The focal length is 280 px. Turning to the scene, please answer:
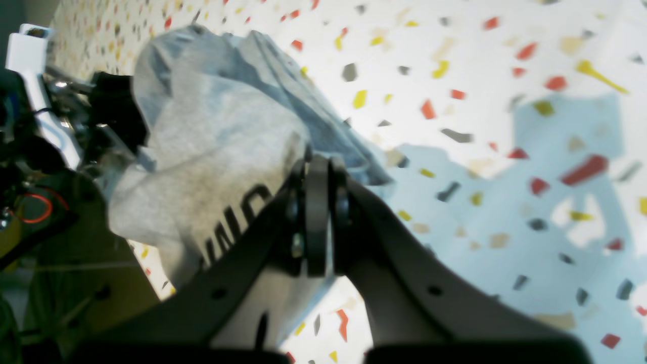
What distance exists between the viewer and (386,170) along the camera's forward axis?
0.599 feet

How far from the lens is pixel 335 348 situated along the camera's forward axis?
0.189 metres

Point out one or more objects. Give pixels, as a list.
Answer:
- T-shirt [212, 132]

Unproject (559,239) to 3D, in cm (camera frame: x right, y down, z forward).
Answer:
(12.1, 2.9, 14.1)

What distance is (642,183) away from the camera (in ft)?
0.430

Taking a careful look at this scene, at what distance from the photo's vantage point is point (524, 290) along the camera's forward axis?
14.4 cm

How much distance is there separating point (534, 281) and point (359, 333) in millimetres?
107

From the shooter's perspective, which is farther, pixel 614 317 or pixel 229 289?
pixel 614 317

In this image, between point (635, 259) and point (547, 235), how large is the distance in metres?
0.036

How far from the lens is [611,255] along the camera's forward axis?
0.434 ft

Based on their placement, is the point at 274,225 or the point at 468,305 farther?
the point at 274,225

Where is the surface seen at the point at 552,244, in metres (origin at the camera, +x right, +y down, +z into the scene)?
(0.118, 0.032, 0.142)

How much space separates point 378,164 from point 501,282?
9.6 cm

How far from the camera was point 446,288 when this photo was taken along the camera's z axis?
0.057 m

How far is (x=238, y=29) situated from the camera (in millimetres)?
273

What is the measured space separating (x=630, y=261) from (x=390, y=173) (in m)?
0.123

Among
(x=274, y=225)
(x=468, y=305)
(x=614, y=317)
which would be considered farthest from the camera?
(x=614, y=317)

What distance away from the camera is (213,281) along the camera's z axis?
0.061 metres
